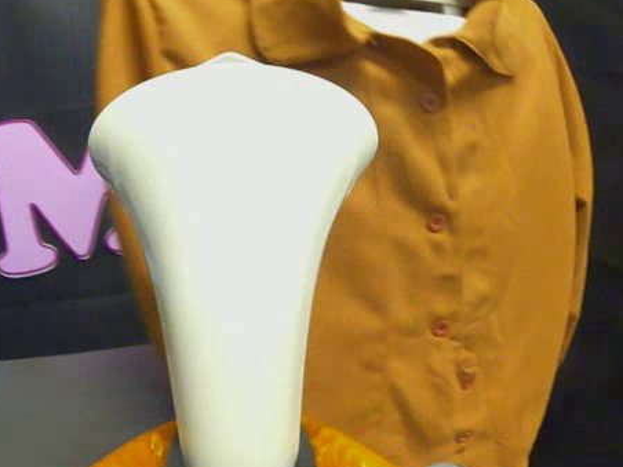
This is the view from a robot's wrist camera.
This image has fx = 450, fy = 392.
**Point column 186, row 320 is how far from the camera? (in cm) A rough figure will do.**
Around 11 cm.

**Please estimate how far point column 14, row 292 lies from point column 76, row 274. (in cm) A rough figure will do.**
roughly 13 cm

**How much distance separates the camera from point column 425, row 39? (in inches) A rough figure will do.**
Point column 425, row 39 sits about 12 in away.

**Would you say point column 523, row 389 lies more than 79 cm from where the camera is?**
No.

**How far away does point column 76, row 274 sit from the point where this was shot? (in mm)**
780 mm or so.

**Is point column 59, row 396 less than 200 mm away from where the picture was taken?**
No.

